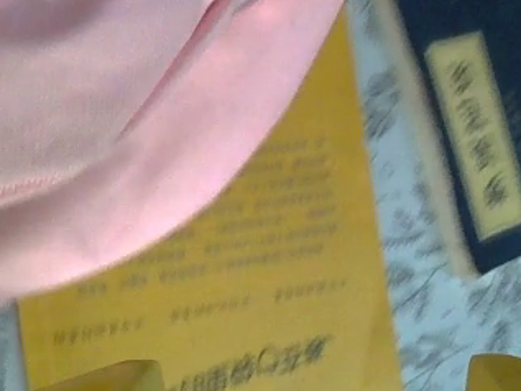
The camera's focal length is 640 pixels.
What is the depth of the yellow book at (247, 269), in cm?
25.3
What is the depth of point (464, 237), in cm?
29.3
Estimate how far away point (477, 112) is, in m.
0.299
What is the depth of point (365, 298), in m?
0.271
